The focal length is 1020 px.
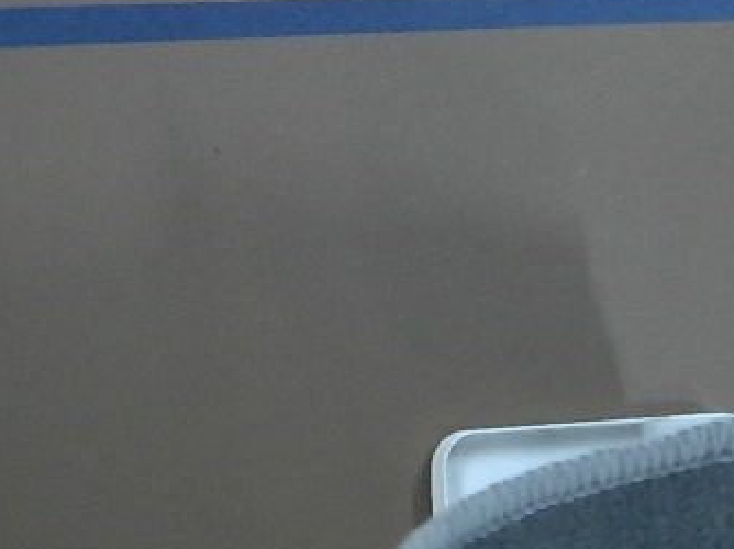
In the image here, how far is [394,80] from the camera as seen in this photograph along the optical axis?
0.298 metres

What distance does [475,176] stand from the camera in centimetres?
30.4

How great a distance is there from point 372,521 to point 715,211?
152 mm

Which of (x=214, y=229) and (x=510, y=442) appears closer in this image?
(x=214, y=229)

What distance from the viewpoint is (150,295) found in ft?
0.868

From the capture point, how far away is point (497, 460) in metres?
0.293

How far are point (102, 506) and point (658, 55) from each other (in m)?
0.219

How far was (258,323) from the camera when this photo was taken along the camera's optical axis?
0.274m

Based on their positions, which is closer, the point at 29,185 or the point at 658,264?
the point at 29,185

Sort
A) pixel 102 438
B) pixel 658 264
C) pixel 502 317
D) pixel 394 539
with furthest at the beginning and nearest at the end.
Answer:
pixel 658 264, pixel 502 317, pixel 394 539, pixel 102 438

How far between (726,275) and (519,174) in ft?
0.262

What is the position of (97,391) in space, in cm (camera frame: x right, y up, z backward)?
(-6.8, -3.0, -25.6)

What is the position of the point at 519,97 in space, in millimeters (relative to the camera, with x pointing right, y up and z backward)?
(46, 53, -312)

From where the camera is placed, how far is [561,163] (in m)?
0.315

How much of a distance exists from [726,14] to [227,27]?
16.8 centimetres

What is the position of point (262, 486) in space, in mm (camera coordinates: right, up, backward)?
(-28, -56, -268)

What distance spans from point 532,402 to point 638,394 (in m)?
0.037

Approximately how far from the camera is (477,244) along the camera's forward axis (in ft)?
0.988

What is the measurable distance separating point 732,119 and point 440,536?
0.207 meters

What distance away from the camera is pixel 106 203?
263 millimetres

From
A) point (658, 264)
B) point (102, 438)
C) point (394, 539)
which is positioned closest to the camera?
point (102, 438)

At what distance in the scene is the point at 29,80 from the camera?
260 millimetres

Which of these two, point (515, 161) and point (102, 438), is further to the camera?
point (515, 161)
